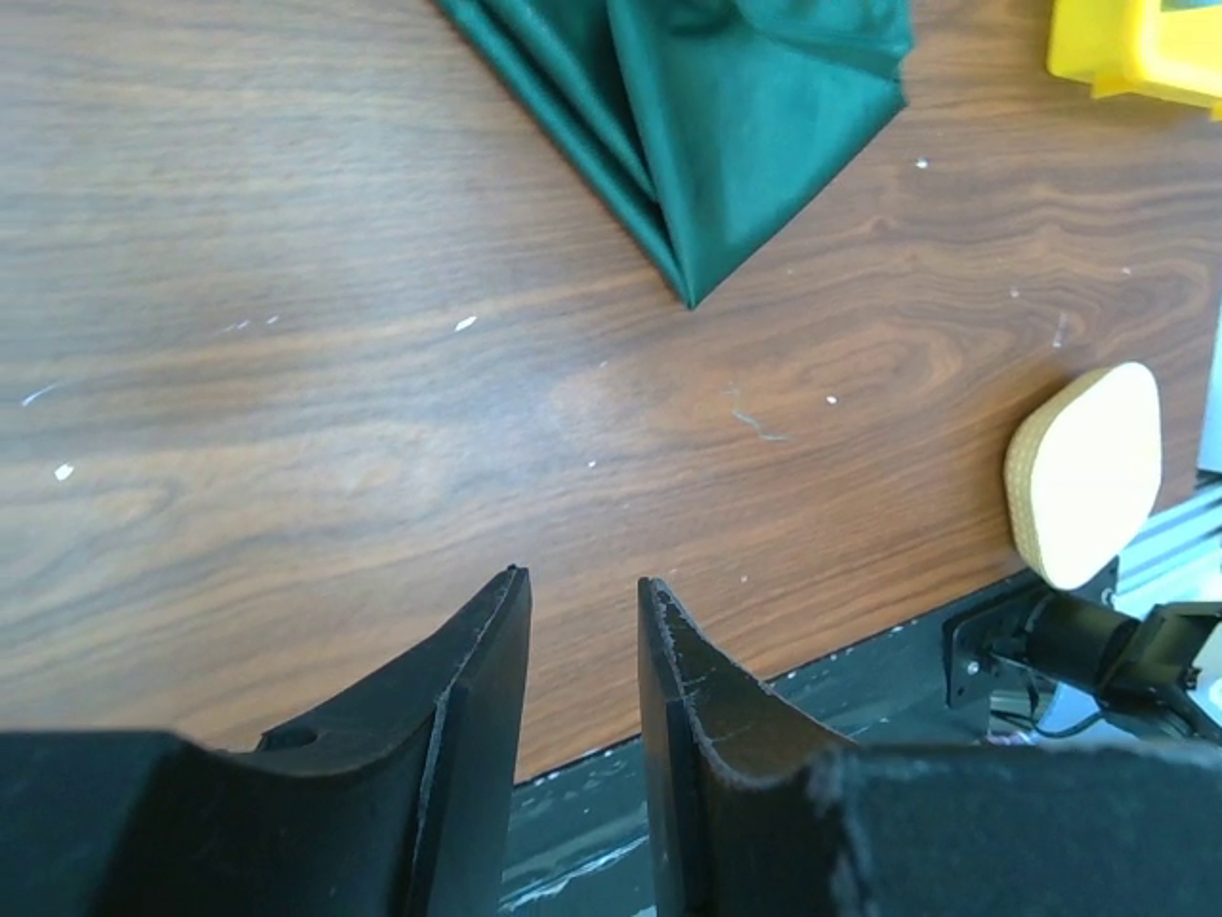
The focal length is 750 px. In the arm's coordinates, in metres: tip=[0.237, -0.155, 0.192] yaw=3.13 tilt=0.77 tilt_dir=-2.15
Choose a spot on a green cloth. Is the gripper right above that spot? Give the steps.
Green cloth: pixel (707, 113)
Spot straight below the gripper: (393, 440)
Error right in the picture: about 0.143 m
Error up in the picture: about 0.139 m
Picture right, in the arm's axes = (cos(yaw), sin(yaw)) = (cos(3.13), sin(3.13)) = (-1.000, 0.012)
Picture up, in the arm's axes = (-sin(yaw), cos(yaw)) = (-0.012, -1.000)
Move = error right * picture right + error up * picture up = 0.143 * (-1.000, 0.012) + 0.139 * (-0.012, -1.000) = (-0.145, -0.137) m
Target = tip + move = (0.237, -0.155) + (-0.145, -0.137) = (0.092, -0.292) m
Distance to move = sqrt((-0.145)^2 + (-0.137)^2) = 0.199 m
Lined up (within 0.02 m)? 0.199 >= 0.02, so no
